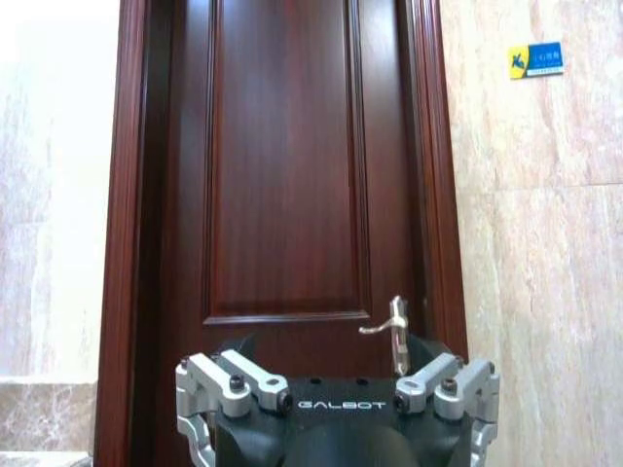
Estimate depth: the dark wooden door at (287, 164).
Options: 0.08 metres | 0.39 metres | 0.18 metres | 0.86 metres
0.86 metres
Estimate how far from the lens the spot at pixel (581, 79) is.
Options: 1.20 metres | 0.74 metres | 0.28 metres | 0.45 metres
0.74 metres
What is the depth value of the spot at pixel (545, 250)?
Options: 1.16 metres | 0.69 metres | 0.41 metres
0.69 metres
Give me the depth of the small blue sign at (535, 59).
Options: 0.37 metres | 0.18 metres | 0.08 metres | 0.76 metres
0.76 metres
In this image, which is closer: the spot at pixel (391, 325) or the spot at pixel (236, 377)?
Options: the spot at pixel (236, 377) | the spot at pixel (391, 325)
the spot at pixel (236, 377)
